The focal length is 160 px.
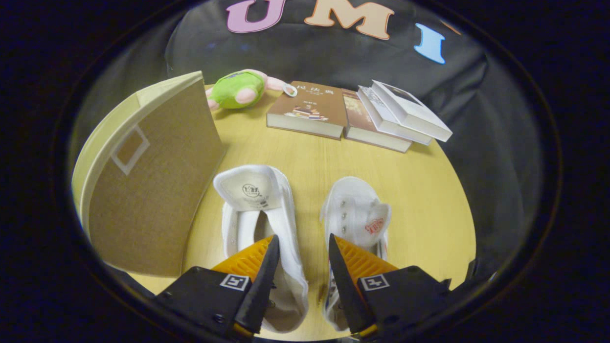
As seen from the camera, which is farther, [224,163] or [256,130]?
[256,130]

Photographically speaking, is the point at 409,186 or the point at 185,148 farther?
the point at 409,186

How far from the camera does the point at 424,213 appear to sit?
9.97 inches

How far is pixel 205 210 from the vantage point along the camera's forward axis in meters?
0.208

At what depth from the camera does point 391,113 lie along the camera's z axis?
324 mm

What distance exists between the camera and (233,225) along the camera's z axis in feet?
0.521

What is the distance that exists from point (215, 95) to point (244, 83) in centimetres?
7.9

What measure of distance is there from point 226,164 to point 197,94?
15.4 centimetres

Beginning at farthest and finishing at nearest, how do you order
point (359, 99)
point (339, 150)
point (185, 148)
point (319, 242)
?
1. point (359, 99)
2. point (339, 150)
3. point (319, 242)
4. point (185, 148)

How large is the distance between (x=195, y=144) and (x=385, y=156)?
0.371 meters

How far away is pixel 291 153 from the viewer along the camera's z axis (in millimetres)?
301

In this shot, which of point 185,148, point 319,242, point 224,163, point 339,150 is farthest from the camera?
point 339,150

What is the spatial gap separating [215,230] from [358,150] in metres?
0.321

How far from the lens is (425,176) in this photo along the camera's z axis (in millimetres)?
319

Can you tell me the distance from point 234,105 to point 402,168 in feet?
1.392

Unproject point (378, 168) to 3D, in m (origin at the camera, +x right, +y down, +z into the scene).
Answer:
(0.152, -0.008, 0.309)

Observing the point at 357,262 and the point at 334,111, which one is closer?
the point at 357,262

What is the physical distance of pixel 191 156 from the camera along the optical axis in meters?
0.181

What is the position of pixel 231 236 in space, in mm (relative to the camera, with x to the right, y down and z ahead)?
(-83, 82, 152)

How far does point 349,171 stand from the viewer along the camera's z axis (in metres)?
0.291

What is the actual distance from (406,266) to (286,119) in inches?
15.73

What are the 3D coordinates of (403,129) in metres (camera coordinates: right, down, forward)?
(0.224, -0.111, 0.305)

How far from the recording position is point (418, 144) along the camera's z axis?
1.312ft
